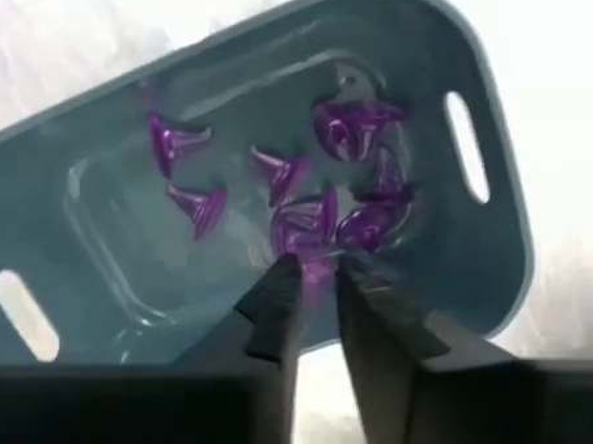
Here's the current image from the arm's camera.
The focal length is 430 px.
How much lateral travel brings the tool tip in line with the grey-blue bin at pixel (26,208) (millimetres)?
left 98 millimetres
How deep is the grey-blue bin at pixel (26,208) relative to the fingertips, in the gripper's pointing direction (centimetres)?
approx. 3.7 centimetres
